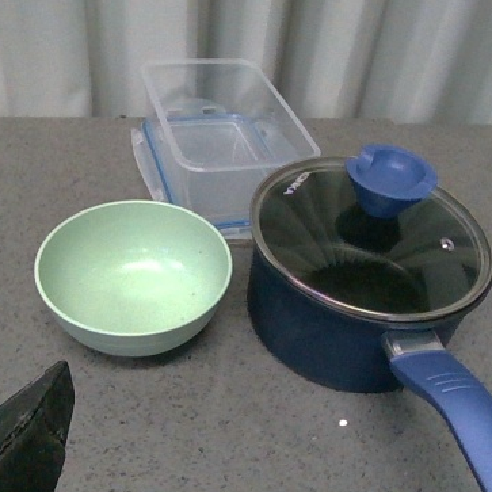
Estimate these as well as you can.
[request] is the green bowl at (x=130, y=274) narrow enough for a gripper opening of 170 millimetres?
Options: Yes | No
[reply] Yes
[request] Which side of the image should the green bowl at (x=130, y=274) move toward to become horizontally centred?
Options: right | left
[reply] right
